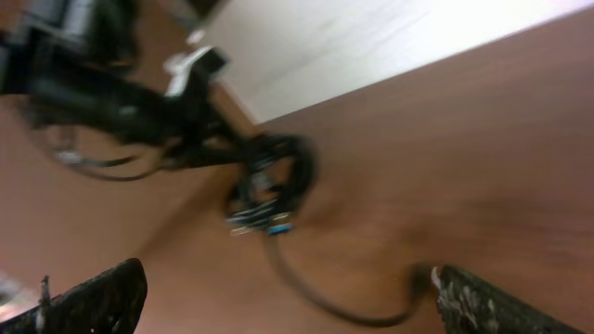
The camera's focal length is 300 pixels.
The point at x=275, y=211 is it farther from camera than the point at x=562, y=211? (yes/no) yes
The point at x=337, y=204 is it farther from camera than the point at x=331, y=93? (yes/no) no
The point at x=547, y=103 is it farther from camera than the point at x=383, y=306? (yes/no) yes
